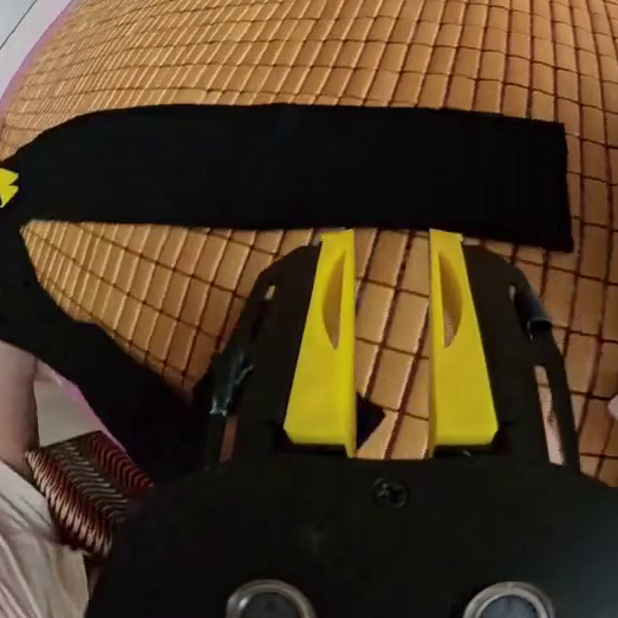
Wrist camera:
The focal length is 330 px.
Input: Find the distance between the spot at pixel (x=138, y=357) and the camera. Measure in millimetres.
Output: Estimated at 343mm.
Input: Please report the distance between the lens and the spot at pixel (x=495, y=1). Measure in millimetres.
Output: That's 243mm.
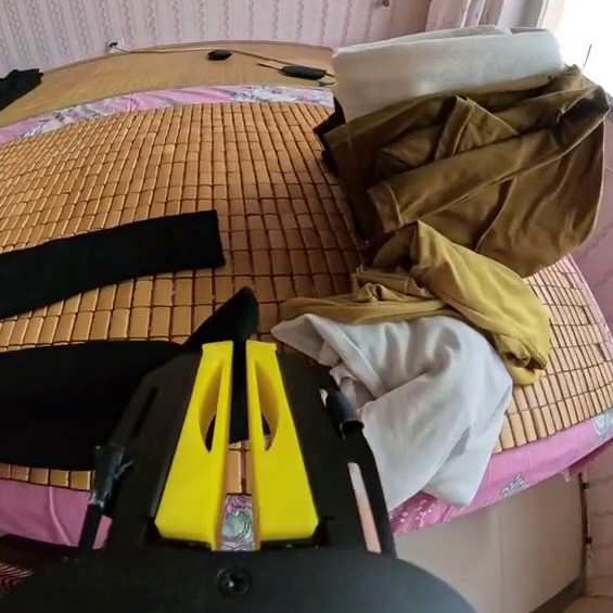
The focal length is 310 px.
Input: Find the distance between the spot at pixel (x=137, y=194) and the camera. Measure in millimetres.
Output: Estimated at 495mm.
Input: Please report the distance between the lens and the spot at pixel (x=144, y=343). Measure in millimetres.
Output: That's 324mm.
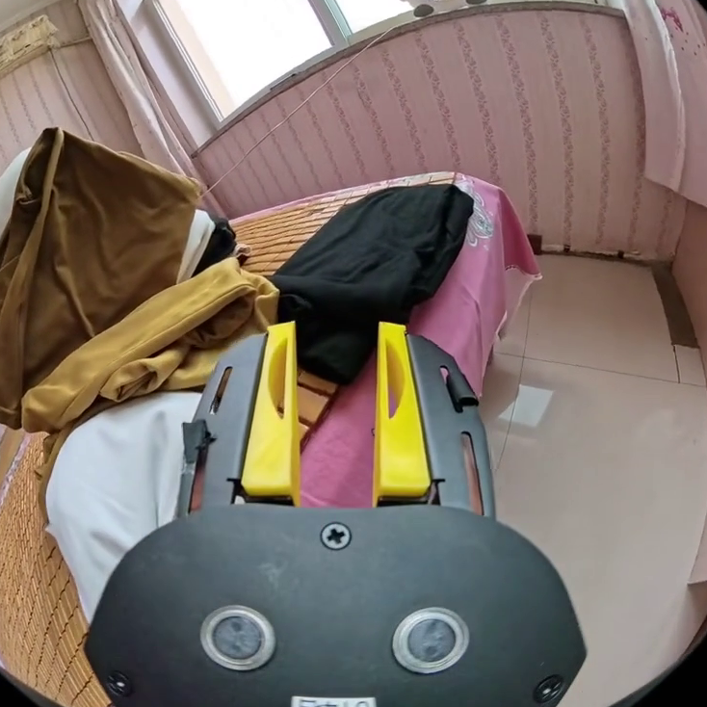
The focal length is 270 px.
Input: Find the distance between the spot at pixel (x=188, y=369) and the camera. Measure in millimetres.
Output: Estimated at 296mm.
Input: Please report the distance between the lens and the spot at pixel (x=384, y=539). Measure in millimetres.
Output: That's 47mm.
